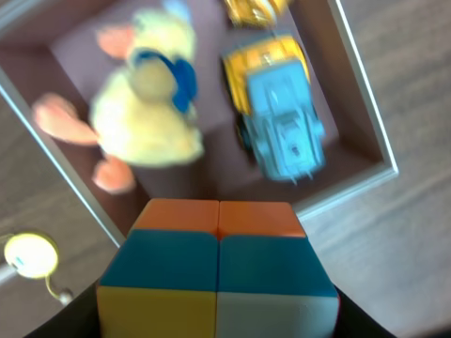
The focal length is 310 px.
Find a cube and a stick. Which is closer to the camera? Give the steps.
Cube: pixel (217, 272), depth: about 6.7 cm
Stick: pixel (28, 255), depth: about 30.9 cm
Compare the depths: 6.7 < 30.9
Answer: cube
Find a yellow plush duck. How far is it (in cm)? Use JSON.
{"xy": [147, 114], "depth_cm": 20.6}
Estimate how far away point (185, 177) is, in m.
0.29
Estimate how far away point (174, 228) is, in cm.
8.3
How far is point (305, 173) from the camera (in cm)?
22.3
